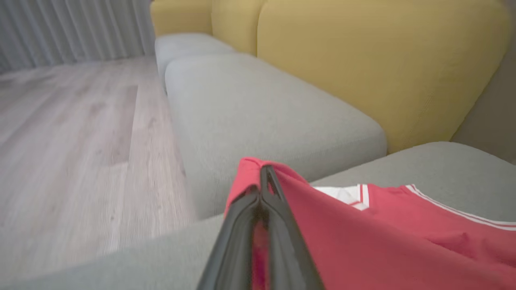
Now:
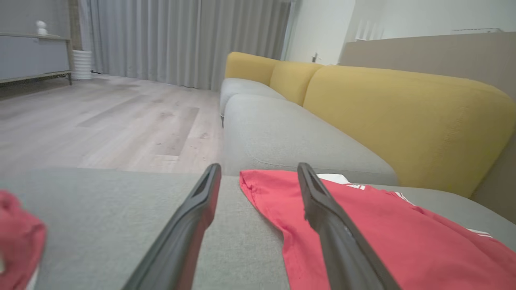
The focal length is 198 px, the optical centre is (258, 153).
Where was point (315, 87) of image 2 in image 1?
[266, 28]
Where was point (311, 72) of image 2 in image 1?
[258, 6]
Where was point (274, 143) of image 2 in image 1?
[234, 138]
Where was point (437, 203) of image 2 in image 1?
[451, 179]
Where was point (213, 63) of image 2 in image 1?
[136, 20]
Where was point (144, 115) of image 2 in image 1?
[71, 116]
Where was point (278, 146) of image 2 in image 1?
[241, 141]
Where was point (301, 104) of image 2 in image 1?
[255, 53]
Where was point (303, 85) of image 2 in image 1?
[251, 28]
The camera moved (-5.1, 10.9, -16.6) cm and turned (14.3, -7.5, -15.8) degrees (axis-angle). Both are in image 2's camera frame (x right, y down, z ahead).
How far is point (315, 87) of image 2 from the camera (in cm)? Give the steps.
Same point in image 1: (266, 28)
Lens distortion: small
Corrected for the turn = (266, 28) rotated by (-14.3, 7.5, 15.8) degrees = (314, 96)
Parallax in y = 96 - 87 = 9 px, too small to triangulate
Estimated depth ≈ 145.3 cm
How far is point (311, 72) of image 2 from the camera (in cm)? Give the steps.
Same point in image 1: (258, 6)
Lens distortion: small
Corrected for the turn = (258, 6) rotated by (-14.3, 7.5, 15.8) degrees = (312, 77)
Parallax in y = 77 - 72 = 5 px, too small to triangulate
Estimated depth ≈ 158.1 cm
